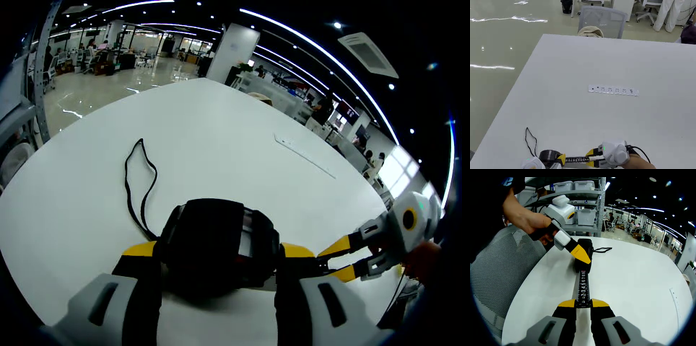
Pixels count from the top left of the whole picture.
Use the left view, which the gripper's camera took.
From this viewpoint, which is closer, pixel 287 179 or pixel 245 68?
pixel 287 179

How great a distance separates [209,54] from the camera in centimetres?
419.9

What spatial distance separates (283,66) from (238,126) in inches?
255.42

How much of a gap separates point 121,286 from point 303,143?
690 mm

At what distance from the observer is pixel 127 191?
0.153m

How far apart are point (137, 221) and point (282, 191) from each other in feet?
0.793

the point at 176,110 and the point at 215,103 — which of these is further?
the point at 215,103

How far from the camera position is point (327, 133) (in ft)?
9.334

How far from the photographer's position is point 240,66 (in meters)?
2.892

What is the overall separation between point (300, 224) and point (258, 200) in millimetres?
87

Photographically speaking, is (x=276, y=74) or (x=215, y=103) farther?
(x=276, y=74)

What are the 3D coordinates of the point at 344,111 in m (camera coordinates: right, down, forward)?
(2.860, -1.528, 2.524)

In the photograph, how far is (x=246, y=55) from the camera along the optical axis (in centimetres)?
396.0

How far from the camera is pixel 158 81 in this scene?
2.833 m

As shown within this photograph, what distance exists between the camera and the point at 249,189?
0.242 meters

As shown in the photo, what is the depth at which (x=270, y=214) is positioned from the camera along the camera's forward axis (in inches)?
8.63

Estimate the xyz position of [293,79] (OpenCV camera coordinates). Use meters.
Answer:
(2.830, -3.948, 4.827)
